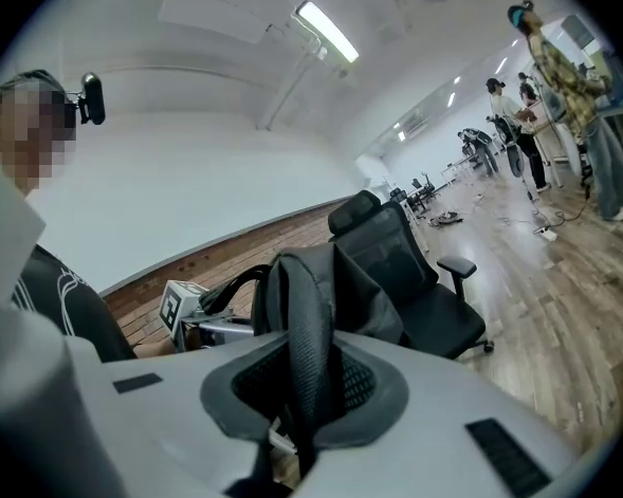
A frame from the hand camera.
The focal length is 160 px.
Q1. Quick check: how far is pixel (401, 253) from the chair seen at (411, 284) in cm? (Use "skip" if it's out of view.)
A1. 19.6

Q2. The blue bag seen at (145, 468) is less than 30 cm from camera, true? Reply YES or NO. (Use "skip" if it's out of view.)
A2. skip

